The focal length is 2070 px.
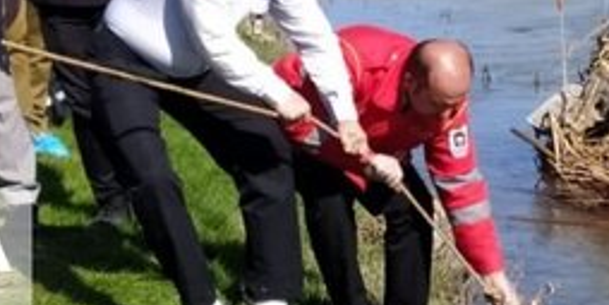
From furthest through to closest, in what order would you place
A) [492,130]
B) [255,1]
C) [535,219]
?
[492,130] > [535,219] > [255,1]

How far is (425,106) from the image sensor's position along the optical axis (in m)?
7.42

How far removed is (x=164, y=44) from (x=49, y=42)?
147 centimetres

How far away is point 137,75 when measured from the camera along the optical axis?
7.47m

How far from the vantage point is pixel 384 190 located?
7887 mm

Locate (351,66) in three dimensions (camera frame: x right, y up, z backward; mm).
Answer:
(173, 319, -7682)

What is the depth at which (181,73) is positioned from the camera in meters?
7.51

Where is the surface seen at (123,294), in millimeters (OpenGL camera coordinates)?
(-717, -562, -8344)

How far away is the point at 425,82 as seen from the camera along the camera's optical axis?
733 centimetres

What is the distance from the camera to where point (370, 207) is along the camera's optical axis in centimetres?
797

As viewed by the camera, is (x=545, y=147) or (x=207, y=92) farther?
(x=545, y=147)

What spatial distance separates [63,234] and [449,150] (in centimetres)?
220

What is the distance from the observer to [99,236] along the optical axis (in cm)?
915

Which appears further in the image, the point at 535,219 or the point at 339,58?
the point at 535,219

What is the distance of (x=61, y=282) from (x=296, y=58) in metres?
1.43

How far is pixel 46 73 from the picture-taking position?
10.5m

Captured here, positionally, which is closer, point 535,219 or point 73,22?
point 73,22

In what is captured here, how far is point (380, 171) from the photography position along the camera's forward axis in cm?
752

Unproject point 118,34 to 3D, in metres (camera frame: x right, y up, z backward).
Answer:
(-0.67, 0.42, -7.55)

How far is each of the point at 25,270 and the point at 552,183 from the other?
5092mm

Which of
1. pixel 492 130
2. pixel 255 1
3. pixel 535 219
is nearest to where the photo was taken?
pixel 255 1

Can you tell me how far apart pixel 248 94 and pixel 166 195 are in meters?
0.46

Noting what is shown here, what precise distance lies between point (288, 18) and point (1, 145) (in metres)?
1.68
